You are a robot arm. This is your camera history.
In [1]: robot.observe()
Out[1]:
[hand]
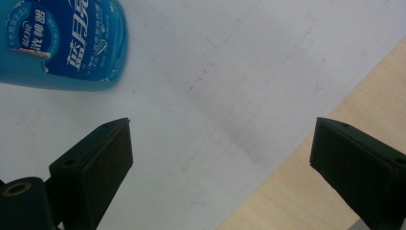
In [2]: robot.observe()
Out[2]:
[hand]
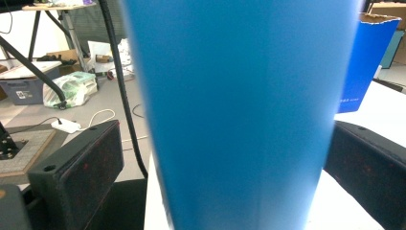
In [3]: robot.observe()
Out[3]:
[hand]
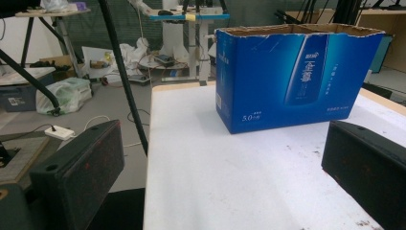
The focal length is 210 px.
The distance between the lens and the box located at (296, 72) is 34.5 cm.
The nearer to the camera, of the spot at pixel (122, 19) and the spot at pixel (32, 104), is the spot at pixel (32, 104).
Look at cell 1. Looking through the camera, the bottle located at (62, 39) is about 13.6 cm away.
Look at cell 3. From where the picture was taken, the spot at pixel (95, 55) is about 300.7 cm away.
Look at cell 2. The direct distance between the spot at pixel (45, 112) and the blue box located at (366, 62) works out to 244.8 cm.
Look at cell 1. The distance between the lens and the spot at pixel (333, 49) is 23.0 cm.
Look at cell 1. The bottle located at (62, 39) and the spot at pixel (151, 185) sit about 19.1 cm from each other.
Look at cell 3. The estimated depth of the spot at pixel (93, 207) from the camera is 7.0 cm.
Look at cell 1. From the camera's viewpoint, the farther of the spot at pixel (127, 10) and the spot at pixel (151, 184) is the spot at pixel (151, 184).
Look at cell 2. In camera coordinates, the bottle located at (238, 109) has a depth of 5.1 cm.
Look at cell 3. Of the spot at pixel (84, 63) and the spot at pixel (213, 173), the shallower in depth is the spot at pixel (213, 173).
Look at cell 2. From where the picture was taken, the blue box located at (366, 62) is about 35.1 cm away.
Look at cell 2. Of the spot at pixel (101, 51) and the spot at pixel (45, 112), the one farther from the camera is the spot at pixel (101, 51).
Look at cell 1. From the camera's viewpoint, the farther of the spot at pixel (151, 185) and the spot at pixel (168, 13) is the spot at pixel (151, 185).
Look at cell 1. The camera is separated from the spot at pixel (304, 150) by 25.2 cm.
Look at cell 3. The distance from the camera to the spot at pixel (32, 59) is 274.5 cm.
